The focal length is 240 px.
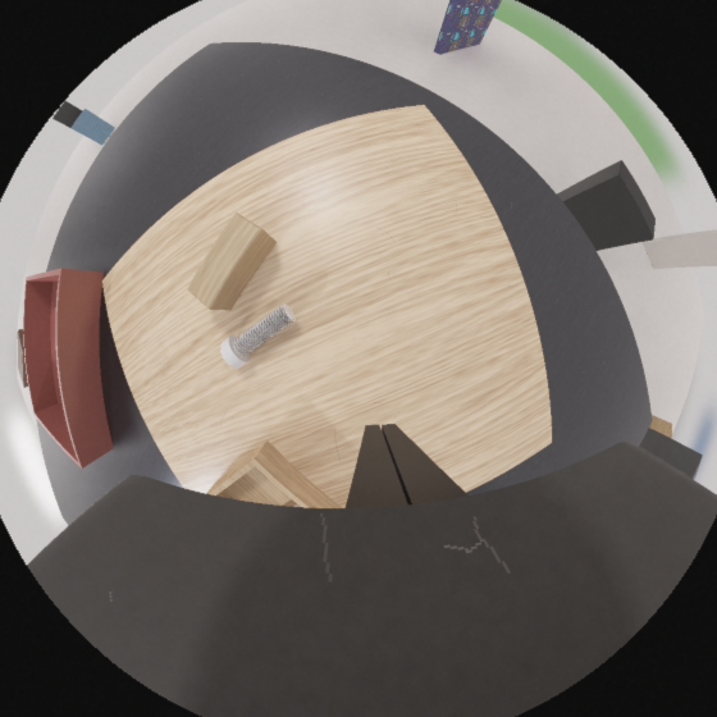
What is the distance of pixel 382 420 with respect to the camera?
0.653 ft

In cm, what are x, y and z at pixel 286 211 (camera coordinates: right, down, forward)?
(-6.0, -12.2, 17.1)

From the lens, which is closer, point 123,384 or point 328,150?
point 328,150

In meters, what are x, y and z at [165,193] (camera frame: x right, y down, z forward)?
(-0.212, -0.181, 0.163)

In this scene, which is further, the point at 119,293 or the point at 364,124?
the point at 119,293

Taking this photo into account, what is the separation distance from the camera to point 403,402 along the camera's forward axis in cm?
19.7

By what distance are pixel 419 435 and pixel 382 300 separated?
0.392 ft

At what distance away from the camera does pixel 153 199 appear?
6.40 inches

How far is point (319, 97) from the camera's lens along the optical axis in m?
0.147

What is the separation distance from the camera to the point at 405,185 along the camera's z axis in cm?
16.7

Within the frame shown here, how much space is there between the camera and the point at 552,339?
0.189 meters

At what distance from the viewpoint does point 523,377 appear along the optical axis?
193mm

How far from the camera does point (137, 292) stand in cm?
17.9

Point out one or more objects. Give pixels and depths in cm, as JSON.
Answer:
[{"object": "block", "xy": [231, 264], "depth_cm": 14.3}, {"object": "bolt", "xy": [255, 336], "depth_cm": 16.8}]

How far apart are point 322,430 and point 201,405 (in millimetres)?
121

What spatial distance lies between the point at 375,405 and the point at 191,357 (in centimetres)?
17.5

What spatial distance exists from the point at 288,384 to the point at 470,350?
15.4 cm

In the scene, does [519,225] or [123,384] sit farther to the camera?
[123,384]
